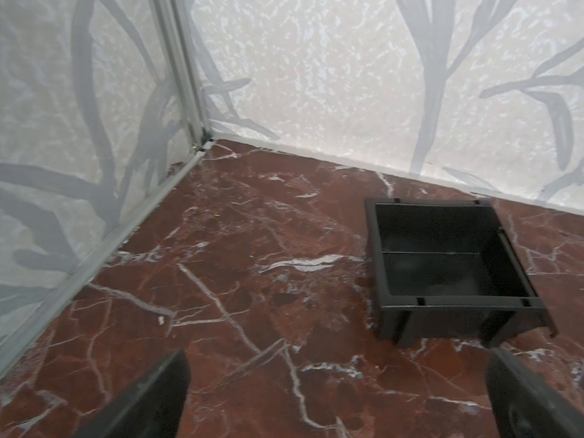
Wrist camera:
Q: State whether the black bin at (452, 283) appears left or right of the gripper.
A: That's right.
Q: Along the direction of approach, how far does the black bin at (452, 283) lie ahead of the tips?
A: 21.1 cm along the approach axis.
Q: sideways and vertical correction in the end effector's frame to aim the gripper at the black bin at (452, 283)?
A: The gripper should go 13.6 cm to the right and 15.6 cm down.
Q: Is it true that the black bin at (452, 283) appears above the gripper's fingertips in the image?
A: Yes.
